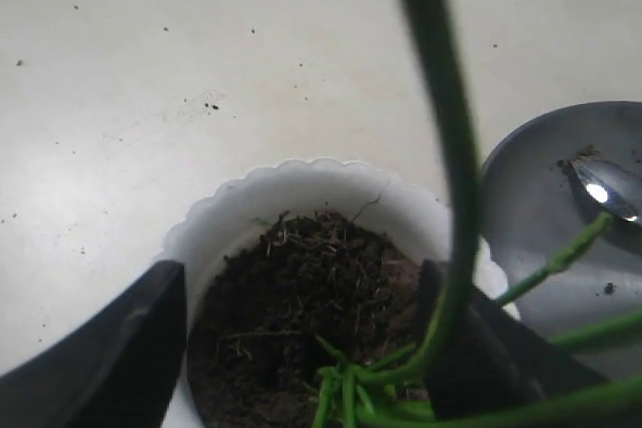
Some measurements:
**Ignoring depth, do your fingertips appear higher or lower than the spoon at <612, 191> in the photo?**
lower

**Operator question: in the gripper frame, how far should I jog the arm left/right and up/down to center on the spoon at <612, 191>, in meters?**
right 0.166 m; down 0.047 m

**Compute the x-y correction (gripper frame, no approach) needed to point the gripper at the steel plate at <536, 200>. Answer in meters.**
right 0.126 m; down 0.052 m

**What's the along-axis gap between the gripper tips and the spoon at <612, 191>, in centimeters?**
approximately 16.2 cm

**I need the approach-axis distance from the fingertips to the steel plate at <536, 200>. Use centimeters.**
approximately 16.1 cm

